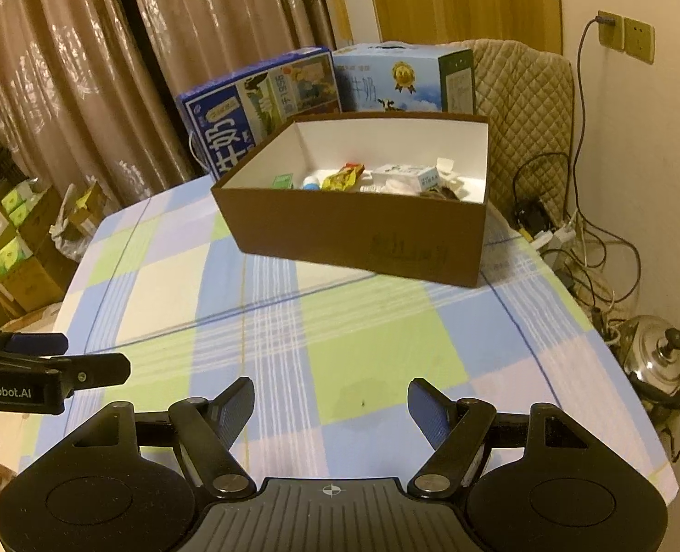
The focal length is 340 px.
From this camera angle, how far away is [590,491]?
4.3 cm

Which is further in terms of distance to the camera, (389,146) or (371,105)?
(371,105)

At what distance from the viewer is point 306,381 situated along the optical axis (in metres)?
0.339

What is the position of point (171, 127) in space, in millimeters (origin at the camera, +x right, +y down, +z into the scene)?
(-794, -723, 1396)

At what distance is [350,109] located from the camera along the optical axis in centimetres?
65.5

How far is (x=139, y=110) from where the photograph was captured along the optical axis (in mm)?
1279

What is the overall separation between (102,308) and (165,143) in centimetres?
122.5

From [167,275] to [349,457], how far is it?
40.8 centimetres

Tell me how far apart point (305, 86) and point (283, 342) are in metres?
0.456

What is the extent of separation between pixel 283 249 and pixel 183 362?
19.9cm

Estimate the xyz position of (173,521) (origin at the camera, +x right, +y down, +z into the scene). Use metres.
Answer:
(-0.027, 0.039, 0.040)

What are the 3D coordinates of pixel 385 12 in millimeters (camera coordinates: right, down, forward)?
(99, -564, 571)

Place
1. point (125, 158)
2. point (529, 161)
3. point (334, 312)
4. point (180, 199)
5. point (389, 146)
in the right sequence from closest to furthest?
1. point (334, 312)
2. point (389, 146)
3. point (180, 199)
4. point (529, 161)
5. point (125, 158)

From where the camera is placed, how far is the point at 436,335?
0.347 m

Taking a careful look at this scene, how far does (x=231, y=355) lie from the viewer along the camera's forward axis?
0.380 m

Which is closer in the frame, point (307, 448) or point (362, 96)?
point (307, 448)

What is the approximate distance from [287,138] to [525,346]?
1.622 ft

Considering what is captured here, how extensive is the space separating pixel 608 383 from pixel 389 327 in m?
0.249

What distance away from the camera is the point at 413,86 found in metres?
0.512

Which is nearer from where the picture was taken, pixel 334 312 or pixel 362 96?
pixel 334 312

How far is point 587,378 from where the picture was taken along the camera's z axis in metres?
0.266

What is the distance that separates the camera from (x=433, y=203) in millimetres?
318

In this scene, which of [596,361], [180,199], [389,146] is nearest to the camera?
[596,361]
